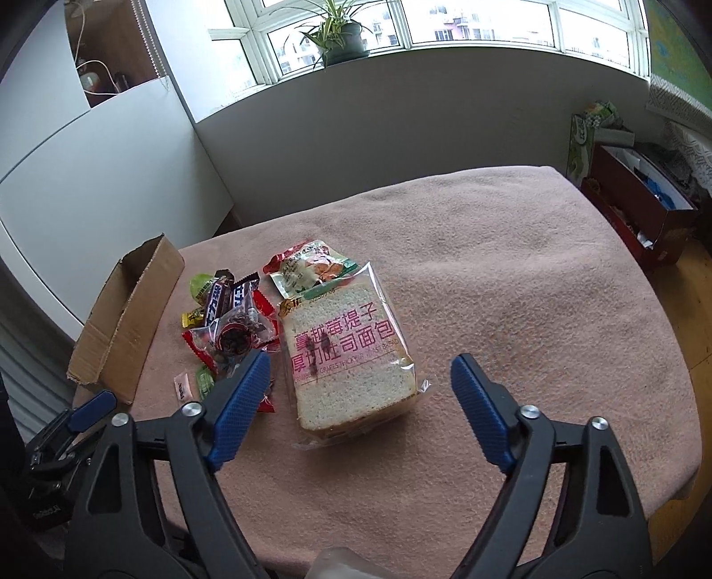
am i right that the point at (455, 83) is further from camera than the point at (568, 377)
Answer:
Yes
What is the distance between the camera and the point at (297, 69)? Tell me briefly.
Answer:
109.3 centimetres from the camera.
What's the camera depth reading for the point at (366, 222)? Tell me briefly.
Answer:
Close to 32.0 centimetres.
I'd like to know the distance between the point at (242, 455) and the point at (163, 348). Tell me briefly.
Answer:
About 19.7 centimetres apart.
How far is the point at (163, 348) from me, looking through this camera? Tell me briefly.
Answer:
The depth is 28.3 centimetres.
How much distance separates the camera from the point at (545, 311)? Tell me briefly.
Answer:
The depth is 18.4 centimetres.
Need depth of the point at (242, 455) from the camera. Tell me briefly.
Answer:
Roughly 17.6 centimetres.
